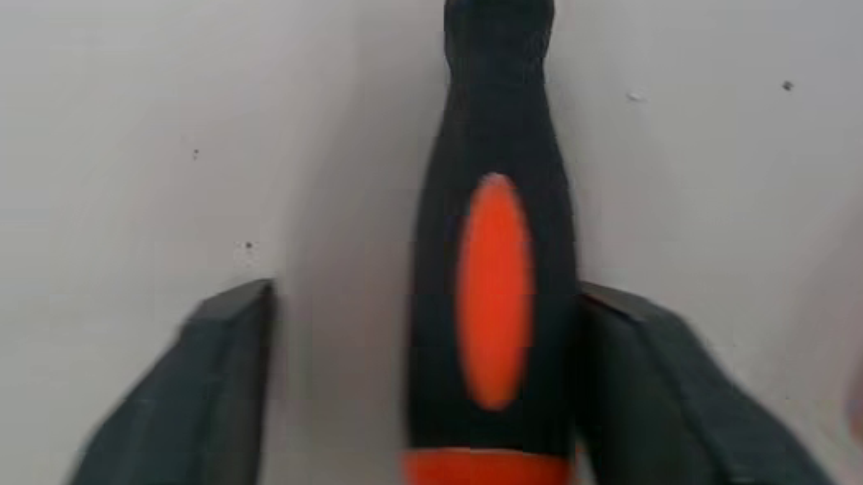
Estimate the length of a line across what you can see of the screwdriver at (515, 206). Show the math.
Physical size: about 2.2 cm
Edges: (419, 203), (570, 208)
Apparent size = sqrt((570 - 419)^2 + (208 - 203)^2) = 151 px
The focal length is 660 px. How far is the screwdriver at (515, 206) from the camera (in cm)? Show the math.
Distance = focal length * physical size / apparent size = 660 * 2.2 / 151 = 9.6 cm
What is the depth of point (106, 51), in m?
0.12
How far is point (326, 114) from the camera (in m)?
0.11
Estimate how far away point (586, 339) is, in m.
0.09
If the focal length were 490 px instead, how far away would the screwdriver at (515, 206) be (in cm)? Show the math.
Distance = focal length * physical size / apparent size = 490 * 2.2 / 151 = 7.1 cm
